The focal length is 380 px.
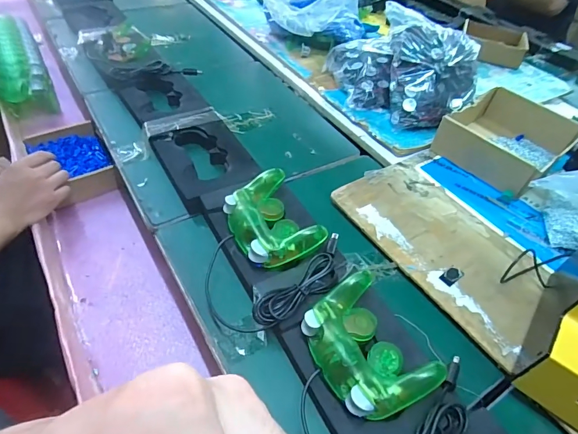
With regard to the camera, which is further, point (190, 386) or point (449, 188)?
point (449, 188)

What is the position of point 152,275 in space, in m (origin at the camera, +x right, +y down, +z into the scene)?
(-0.215, 0.092, 0.598)

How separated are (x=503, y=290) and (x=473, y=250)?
68 mm

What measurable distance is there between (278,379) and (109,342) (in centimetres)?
26.3

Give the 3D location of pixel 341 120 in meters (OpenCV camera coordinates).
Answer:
(0.106, -0.195, 0.769)

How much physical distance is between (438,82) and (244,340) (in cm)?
59.4

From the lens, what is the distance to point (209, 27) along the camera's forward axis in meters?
1.031

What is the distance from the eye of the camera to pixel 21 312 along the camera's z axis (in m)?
0.643

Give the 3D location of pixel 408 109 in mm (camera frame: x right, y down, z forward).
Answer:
(227, -205, 719)

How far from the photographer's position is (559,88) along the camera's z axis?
3.104 feet

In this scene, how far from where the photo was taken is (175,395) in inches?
3.84

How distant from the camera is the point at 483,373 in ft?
1.416

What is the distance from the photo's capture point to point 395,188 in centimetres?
62.1

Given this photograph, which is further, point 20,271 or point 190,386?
point 20,271

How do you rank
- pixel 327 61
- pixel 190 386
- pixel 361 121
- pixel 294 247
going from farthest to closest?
pixel 327 61, pixel 361 121, pixel 294 247, pixel 190 386

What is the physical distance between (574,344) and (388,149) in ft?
1.390

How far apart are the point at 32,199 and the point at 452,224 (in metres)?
0.636

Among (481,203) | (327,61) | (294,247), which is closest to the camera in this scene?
(294,247)

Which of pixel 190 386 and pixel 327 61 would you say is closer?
pixel 190 386

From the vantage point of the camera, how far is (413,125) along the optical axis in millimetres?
727

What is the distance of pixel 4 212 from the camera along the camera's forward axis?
0.541m

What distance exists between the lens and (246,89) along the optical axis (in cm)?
84.5

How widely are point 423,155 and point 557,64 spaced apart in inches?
27.91
